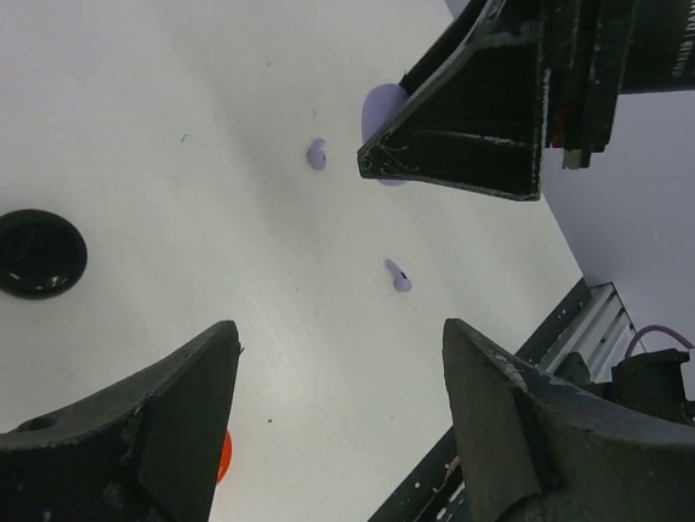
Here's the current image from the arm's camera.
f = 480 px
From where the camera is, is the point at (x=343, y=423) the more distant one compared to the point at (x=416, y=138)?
Yes.

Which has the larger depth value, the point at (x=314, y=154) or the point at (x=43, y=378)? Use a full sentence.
Of the point at (x=314, y=154) and the point at (x=43, y=378), the one with the larger depth is the point at (x=314, y=154).

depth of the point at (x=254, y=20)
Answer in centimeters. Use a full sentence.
The picture puts the point at (x=254, y=20) at a depth of 42.7 centimetres.

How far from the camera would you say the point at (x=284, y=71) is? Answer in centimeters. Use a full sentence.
In this image, the depth of the point at (x=284, y=71) is roughly 43.0 centimetres.

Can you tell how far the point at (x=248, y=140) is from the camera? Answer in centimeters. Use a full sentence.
From the lens, the point at (x=248, y=140) is about 37.8 centimetres away.

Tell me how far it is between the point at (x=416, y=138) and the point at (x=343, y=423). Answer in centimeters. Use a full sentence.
The direct distance between the point at (x=416, y=138) and the point at (x=343, y=423) works out to 23.0 centimetres.

